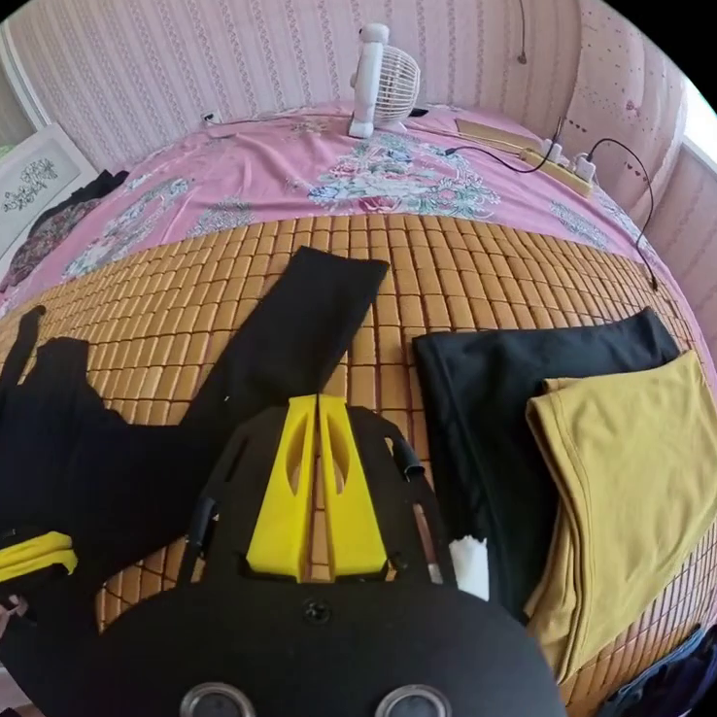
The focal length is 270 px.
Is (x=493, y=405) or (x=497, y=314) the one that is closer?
(x=493, y=405)

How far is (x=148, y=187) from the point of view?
2.142ft

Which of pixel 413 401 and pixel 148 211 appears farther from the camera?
pixel 148 211

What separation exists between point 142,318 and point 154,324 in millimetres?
37

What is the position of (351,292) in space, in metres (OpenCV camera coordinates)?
(-0.007, -0.073, 0.301)

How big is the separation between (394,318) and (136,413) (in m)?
0.30

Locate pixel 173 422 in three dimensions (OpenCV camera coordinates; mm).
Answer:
(-187, 60, 229)

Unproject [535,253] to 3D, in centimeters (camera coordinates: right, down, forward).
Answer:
(27.0, -16.5, 35.8)

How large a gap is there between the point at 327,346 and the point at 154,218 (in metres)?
0.59

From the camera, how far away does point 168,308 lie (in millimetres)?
314

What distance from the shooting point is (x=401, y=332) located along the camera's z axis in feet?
0.91

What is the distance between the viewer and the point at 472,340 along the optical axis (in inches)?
9.23

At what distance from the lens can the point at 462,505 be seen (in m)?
0.17

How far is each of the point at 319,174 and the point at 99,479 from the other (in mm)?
620

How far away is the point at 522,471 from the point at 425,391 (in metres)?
0.10

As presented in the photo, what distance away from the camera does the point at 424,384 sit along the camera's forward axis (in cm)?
22.7

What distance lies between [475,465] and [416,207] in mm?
397

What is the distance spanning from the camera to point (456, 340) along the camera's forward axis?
0.23 metres

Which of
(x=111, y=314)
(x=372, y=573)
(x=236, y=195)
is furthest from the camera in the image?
(x=236, y=195)

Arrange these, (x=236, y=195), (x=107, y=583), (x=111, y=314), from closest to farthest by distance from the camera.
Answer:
(x=107, y=583), (x=111, y=314), (x=236, y=195)

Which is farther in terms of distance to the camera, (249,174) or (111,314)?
(249,174)

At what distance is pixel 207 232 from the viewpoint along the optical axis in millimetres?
411

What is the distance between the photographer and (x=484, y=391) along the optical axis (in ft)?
0.69
